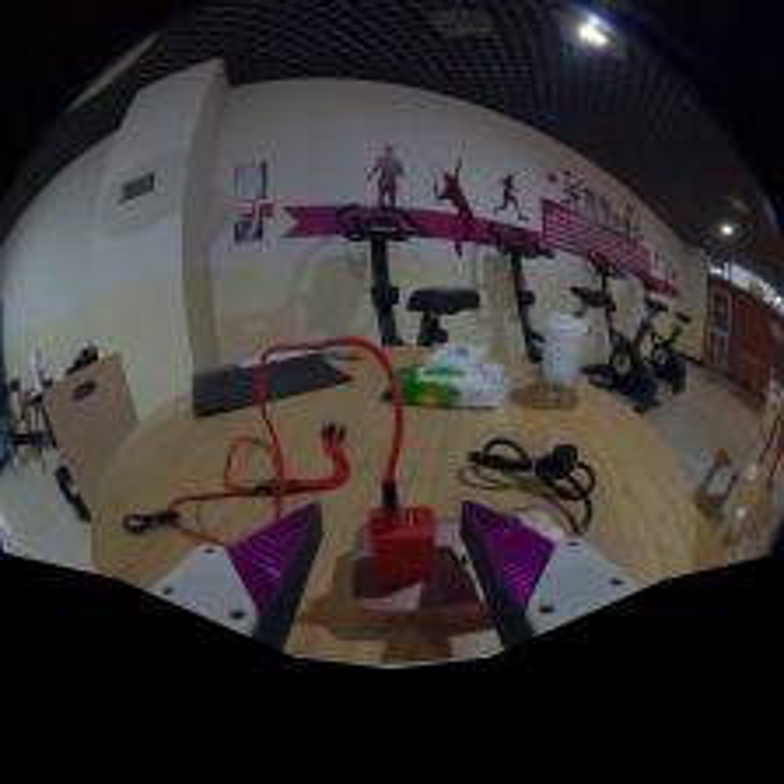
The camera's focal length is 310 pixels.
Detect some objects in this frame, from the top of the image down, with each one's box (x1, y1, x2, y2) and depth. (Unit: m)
- black exercise bike: [336, 203, 480, 346]; 1.570 m
- black exercise bike: [486, 224, 553, 364]; 1.860 m
- black exercise bike: [570, 252, 658, 413]; 2.401 m
- white plastic cup: [542, 312, 588, 388]; 0.450 m
- red charging cable: [136, 340, 402, 546]; 0.395 m
- black mat: [192, 354, 354, 416]; 0.550 m
- black power cable: [469, 438, 595, 536]; 0.285 m
- red power adapter: [368, 508, 438, 588]; 0.151 m
- pink transparent tray: [350, 511, 567, 626]; 0.158 m

